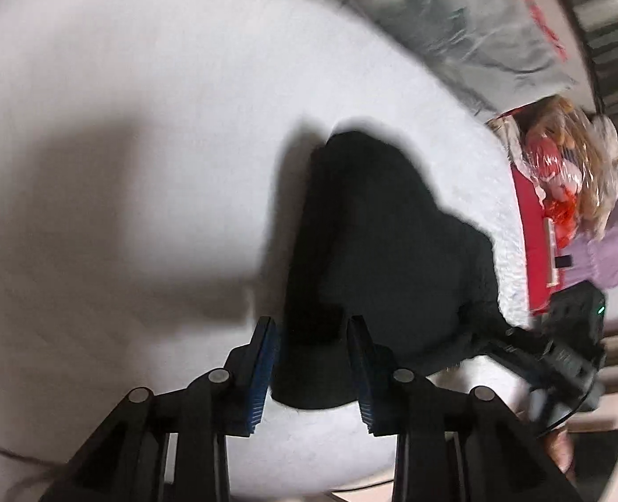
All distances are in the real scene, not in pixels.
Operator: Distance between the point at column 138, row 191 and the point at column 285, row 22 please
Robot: 0.232 metres
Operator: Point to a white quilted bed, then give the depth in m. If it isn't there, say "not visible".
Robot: column 102, row 140, 0.112 metres
